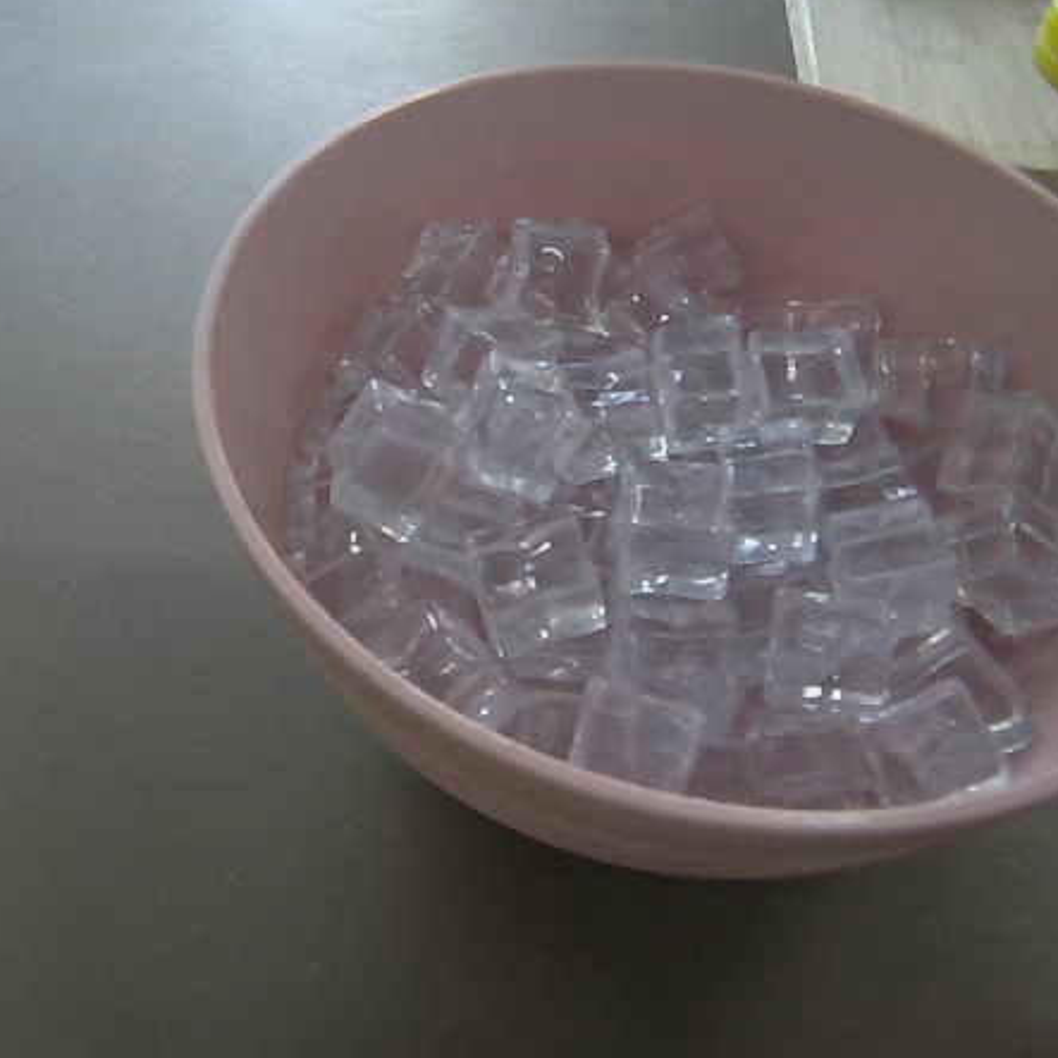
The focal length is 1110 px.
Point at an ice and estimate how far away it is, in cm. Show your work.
Position in the image: (536, 574)
Opposite edges: (479, 601), (593, 566)
Span in pixels = √((593 - 479)² + (601 - 566)²) = 119 px
Real span ≈ 2.5 cm
Distance from the camera = focal length × real span / span in pixels = 1110 × 2.5 / 119 = 23.3 cm
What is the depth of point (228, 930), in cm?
23.9
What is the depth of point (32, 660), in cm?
27.6
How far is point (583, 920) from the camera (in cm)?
24.5
